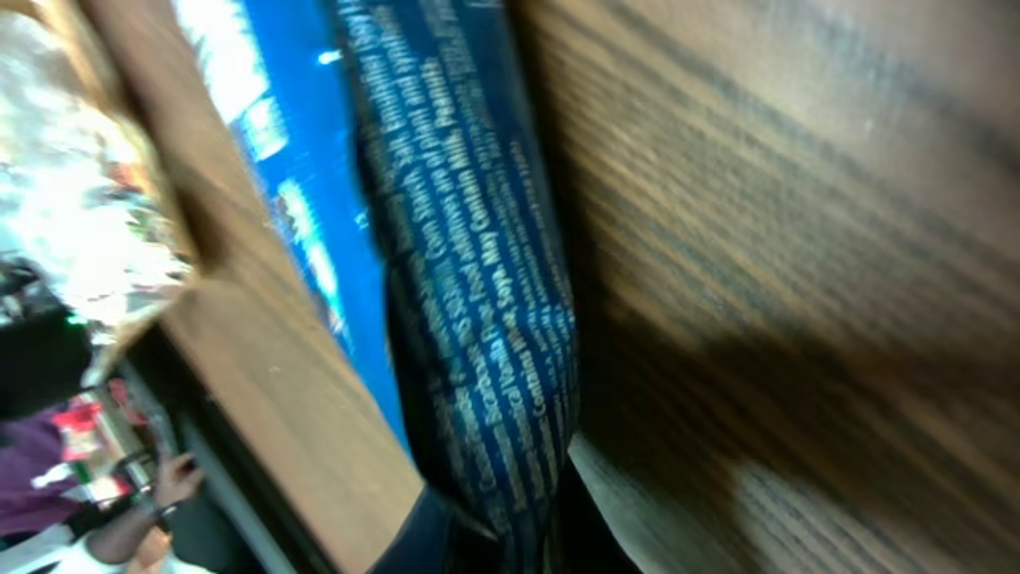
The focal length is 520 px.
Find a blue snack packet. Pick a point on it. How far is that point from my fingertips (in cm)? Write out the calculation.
Where the fingertips would meet: pixel (504, 474), depth ≈ 9.5 cm
Blue snack packet: pixel (367, 88), depth ≈ 6.4 cm
Forward = object depth - fingertip depth = 6.4 - 9.5 = -3.1 cm
Right of the fingertips ≈ -1.7 cm
Down from the fingertips ≈ -5.9 cm
Total distance = √(forward² + right² + down²) = √((-3.1)² + (-1.7)² + (-5.9)²) = 6.9 cm
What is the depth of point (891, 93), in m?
0.056
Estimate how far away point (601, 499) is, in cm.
11.4
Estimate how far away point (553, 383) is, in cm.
7.2
